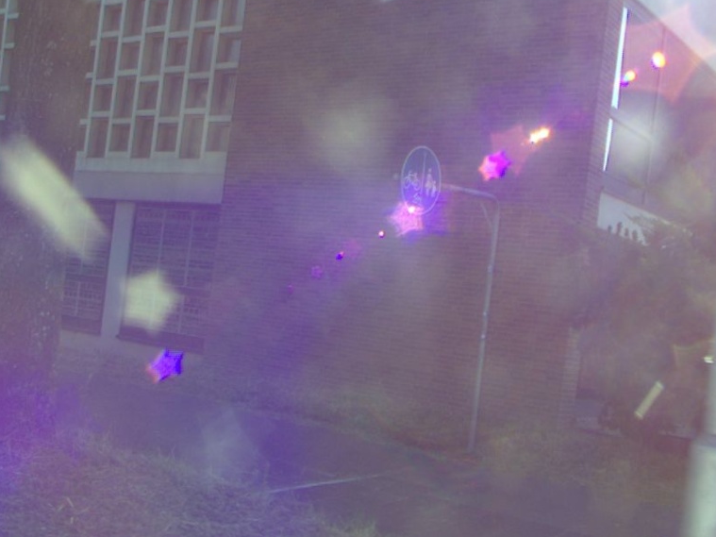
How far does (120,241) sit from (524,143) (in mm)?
7359

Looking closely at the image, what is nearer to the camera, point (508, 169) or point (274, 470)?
point (274, 470)

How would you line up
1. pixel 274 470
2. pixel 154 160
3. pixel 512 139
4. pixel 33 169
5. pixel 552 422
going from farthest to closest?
1. pixel 154 160
2. pixel 512 139
3. pixel 552 422
4. pixel 274 470
5. pixel 33 169

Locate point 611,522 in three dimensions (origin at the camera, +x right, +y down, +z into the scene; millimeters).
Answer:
(1969, 1924, 7503)

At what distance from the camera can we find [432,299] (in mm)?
12408

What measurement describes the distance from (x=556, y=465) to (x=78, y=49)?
602cm

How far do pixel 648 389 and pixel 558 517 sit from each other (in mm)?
3091

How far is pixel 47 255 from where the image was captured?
5.70 m

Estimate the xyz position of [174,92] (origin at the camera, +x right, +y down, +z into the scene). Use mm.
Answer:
(-3147, -2896, 15753)

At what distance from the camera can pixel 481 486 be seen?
825 cm

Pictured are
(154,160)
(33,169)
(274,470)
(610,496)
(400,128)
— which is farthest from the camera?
(154,160)

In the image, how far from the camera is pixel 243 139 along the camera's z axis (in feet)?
47.2

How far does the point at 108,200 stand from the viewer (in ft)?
52.6

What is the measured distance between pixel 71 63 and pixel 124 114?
35.9 feet

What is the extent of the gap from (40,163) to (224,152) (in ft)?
30.0

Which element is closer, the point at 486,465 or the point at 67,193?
the point at 67,193

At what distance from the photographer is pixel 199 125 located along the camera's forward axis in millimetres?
15421

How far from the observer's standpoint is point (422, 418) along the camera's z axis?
1099 cm

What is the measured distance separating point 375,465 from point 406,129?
18.7 ft

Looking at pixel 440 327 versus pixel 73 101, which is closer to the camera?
pixel 73 101

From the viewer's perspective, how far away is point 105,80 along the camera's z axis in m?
16.3

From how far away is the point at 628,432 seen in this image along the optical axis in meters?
10.3

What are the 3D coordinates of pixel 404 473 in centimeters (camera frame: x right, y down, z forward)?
(40, 179, 846)
